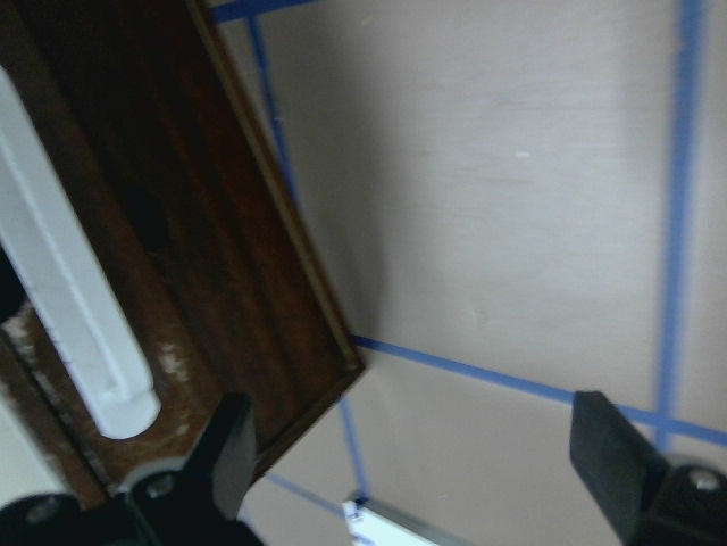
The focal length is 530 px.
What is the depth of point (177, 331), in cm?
30.0
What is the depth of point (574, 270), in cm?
28.2
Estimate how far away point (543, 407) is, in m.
0.335
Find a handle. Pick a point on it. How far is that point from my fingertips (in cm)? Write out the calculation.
Where the fingertips would meet: at (411, 400), depth: about 15.9 cm
Handle: at (67, 308), depth: about 24.1 cm
Forward = object depth - fingertip depth = 24.1 - 15.9 = 8.2 cm
Right of the fingertips: about -15.0 cm
Down from the fingertips: about -2.2 cm
Distance = sqrt(forward^2 + right^2 + down^2) = sqrt(8.2^2 + (-15.0)^2 + (-2.2)^2) = 17.2 cm
